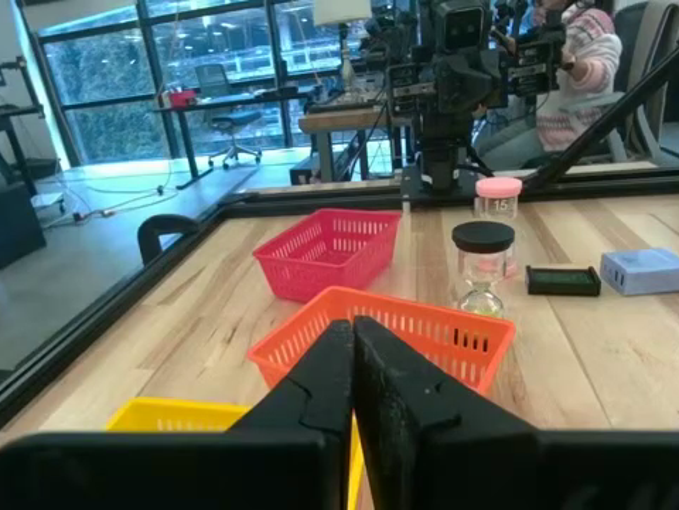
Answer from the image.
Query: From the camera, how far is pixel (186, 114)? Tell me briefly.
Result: Depth: 4.51 m.
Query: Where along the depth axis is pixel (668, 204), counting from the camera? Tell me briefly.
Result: Maybe 0.64 m.
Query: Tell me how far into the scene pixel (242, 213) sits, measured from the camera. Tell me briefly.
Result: 0.80 m.
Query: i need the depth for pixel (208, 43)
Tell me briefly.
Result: Around 4.16 m.
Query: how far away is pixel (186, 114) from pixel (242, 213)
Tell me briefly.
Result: Best guess: 4.18 m.
